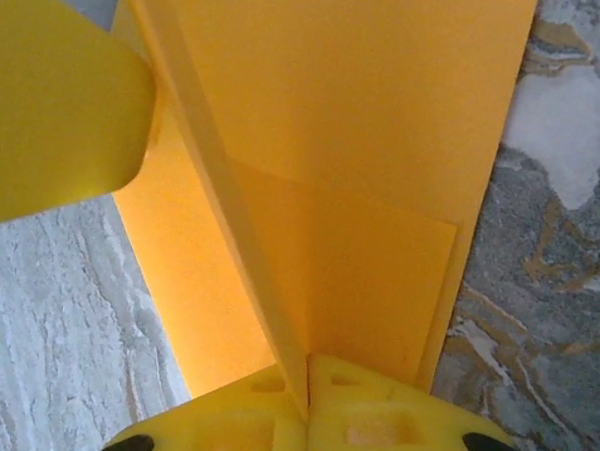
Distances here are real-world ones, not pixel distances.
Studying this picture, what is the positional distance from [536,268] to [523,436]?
0.089 feet

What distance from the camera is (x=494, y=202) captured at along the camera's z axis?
81 millimetres

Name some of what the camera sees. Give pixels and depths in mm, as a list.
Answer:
- paper [365,57]: 88 mm

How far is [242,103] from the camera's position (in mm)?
102

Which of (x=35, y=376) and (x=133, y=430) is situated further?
(x=35, y=376)

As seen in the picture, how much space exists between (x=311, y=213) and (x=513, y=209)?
0.119 feet

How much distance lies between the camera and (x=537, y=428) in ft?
0.260

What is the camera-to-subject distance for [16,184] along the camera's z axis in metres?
0.046

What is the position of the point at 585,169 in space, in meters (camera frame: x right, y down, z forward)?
(0.044, -0.009, 0.074)

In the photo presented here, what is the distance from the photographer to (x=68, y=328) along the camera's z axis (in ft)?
0.450

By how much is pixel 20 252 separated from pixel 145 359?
0.188 ft

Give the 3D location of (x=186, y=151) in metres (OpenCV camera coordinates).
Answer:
(-0.025, -0.016, 0.109)

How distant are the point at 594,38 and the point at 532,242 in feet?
0.107

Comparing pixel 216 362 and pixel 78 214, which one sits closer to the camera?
pixel 216 362

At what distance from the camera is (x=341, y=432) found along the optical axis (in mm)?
66

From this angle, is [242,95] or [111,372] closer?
[242,95]

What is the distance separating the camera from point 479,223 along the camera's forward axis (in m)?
0.082

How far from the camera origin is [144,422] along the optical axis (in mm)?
70
